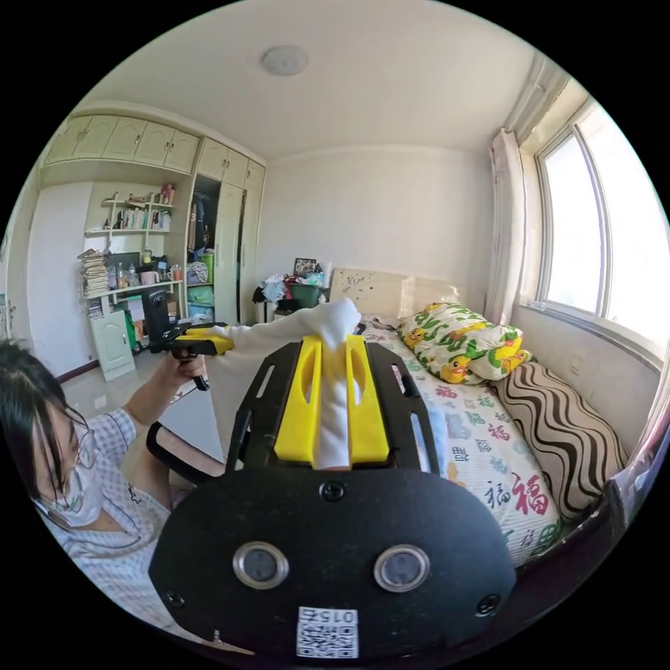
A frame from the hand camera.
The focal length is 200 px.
**Question:** Could you estimate how far the point at (453, 398) is from the camera? [feet]
**Answer:** ~2.8 feet

**Question:** Give the depth of the point at (172, 307) relative to the camera. [feet]
**Answer:** ~5.9 feet

**Question:** Any idea how far the point at (453, 398) is from the point at (409, 246)? [feet]
**Answer:** ~6.5 feet

**Question:** Is the camera closer to the point at (280, 484) than to the point at (409, 246)? Write 1 for yes and 0 for no.
**Answer:** 1

**Question:** How far is the point at (364, 434) from where the picture was taken? [feet]
**Answer:** ~0.2 feet

**Question:** Report the point-to-point distance between the point at (422, 266) and the point at (172, 307). [feet]
**Answer:** ~9.8 feet

**Question:** camera to the point at (358, 163) distance pls
[feet]
**Answer:** ~6.6 feet

